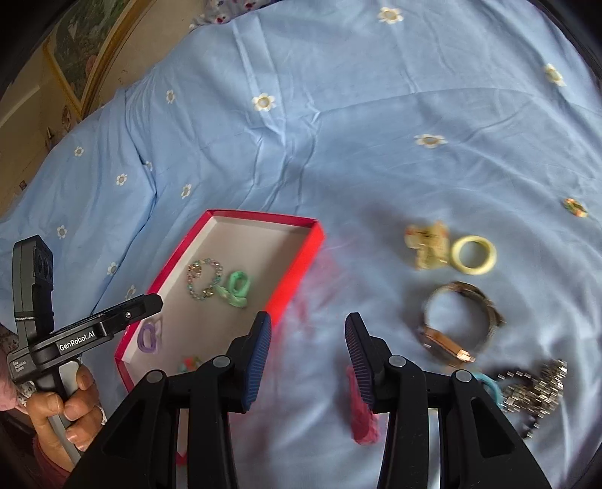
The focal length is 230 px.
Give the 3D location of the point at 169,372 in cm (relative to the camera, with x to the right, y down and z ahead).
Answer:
(-16.4, 13.7, 21.7)

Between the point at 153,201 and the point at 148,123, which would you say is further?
the point at 153,201

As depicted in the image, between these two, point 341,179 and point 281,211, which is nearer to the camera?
point 341,179

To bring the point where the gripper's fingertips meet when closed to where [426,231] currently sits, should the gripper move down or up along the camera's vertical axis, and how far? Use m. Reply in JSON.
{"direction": "up", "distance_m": 0.058}

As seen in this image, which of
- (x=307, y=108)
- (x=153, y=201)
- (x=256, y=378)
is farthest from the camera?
(x=153, y=201)

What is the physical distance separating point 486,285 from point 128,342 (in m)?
0.434

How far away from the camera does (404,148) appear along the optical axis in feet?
0.904

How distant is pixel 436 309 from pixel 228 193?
442mm

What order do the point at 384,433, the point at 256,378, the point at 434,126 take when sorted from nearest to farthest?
the point at 256,378 < the point at 384,433 < the point at 434,126

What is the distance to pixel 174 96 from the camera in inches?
17.44

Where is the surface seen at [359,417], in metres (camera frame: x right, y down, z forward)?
(0.035, 0.103, 0.121)

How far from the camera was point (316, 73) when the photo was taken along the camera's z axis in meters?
0.344

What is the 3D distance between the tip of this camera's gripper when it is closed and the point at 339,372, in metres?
0.060

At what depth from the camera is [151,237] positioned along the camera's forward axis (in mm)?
529

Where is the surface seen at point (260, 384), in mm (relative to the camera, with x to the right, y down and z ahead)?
(-38, 107, 173)

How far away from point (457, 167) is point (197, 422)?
307 millimetres

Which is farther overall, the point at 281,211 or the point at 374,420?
the point at 281,211

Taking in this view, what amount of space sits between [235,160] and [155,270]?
29.4 centimetres

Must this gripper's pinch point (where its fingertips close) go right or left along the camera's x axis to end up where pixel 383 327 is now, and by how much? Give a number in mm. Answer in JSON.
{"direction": "right", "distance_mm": 58}

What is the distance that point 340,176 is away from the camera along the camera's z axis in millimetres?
291

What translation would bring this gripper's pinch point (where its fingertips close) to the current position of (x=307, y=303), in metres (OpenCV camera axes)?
(0.000, 0.006, 0.082)

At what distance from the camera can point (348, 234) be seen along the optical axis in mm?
243

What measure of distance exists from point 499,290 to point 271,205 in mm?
323

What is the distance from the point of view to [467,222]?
0.170 meters

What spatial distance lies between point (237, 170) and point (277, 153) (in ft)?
0.340

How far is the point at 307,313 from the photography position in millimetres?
204

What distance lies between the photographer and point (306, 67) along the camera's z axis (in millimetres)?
342
